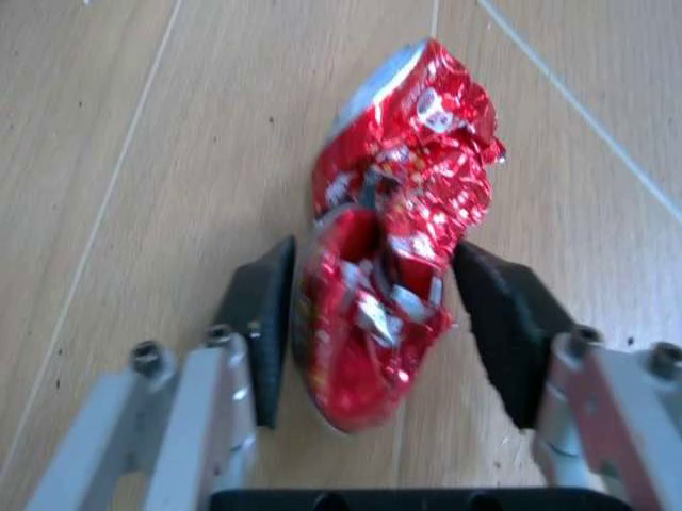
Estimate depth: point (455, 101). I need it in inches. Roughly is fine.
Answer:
5 in
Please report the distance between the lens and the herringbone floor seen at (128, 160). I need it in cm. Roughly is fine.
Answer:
17 cm
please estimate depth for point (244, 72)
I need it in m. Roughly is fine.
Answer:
0.19 m
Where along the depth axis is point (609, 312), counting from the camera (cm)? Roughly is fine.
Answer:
15 cm
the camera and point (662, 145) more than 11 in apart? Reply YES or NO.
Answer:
NO
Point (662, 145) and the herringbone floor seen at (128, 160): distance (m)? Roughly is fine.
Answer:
0.27 m
